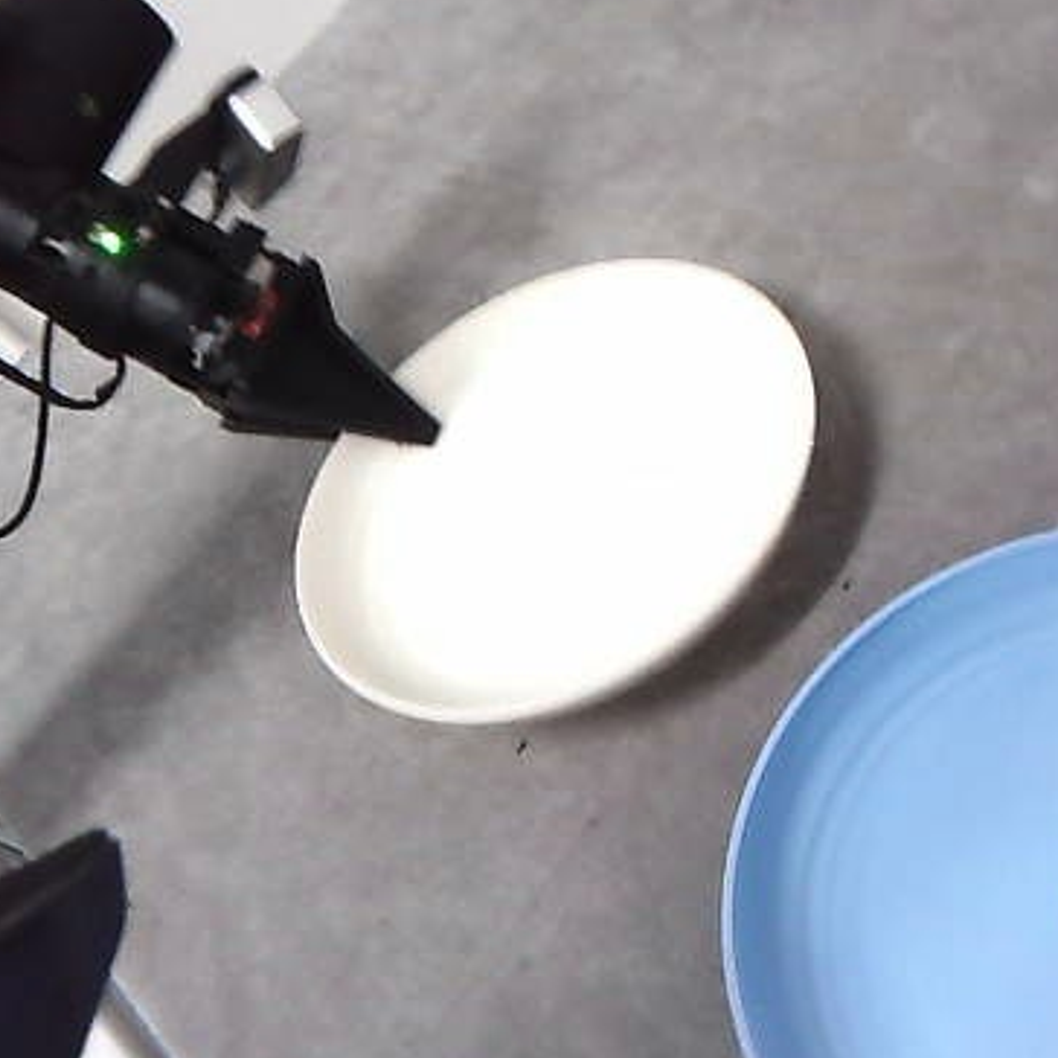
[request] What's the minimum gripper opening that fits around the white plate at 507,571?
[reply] Roughly 0.19 m
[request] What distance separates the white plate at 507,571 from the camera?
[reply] Roughly 0.47 m
